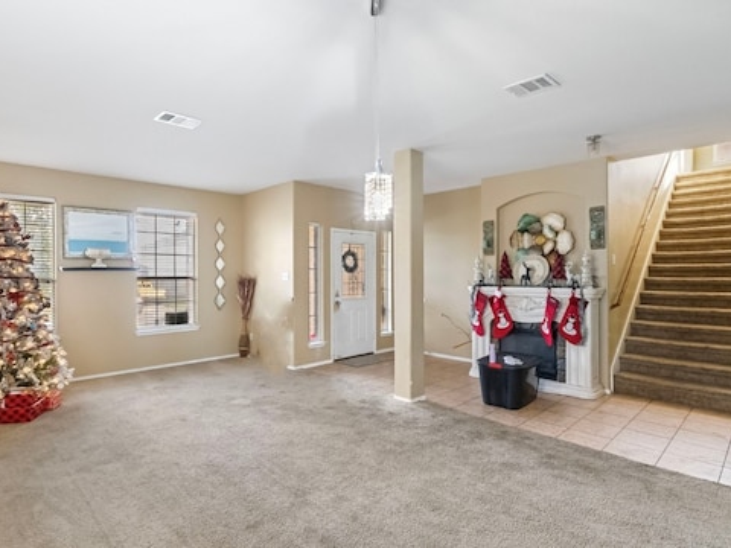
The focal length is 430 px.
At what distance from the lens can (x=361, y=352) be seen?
22.4ft

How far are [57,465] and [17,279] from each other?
6.87 ft

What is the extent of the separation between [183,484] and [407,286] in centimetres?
266

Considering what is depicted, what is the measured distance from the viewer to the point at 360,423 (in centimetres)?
382

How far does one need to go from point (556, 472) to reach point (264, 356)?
448cm

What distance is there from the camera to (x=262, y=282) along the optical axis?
6.47 metres

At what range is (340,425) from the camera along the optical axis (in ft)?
12.4

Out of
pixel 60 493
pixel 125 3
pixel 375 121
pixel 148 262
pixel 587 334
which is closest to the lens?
pixel 125 3

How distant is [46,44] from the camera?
93.3 inches

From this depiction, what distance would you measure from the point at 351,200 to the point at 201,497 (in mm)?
4892

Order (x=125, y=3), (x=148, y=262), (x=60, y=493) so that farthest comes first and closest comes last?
1. (x=148, y=262)
2. (x=60, y=493)
3. (x=125, y=3)

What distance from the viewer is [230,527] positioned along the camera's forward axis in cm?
227

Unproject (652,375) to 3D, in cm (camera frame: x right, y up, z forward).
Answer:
(316, -112, 489)

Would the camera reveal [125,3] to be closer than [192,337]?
Yes

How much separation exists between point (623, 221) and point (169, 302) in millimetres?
6172

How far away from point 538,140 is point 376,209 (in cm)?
228

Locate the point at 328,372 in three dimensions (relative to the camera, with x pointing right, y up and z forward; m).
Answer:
(-0.51, -1.32, 5.76)

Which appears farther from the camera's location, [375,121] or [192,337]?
[192,337]

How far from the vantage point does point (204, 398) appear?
4529 millimetres

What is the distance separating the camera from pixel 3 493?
255cm

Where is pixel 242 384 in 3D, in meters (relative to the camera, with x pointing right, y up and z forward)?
(-1.48, -1.33, 5.09)

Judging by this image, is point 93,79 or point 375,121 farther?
point 375,121

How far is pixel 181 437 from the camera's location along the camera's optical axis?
136 inches
